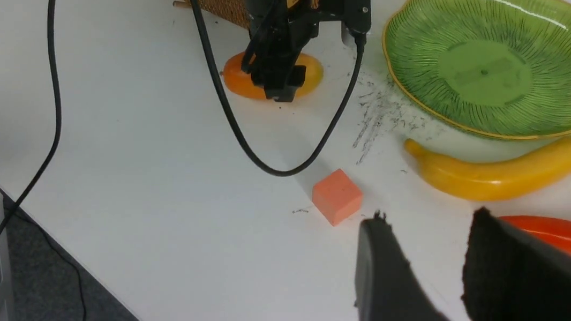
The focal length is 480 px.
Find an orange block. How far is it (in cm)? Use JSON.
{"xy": [336, 194], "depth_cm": 47.6}
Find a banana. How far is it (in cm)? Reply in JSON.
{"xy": [498, 180], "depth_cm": 46.8}
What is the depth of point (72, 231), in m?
0.522
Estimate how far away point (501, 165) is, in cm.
47.8
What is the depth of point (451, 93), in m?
0.575
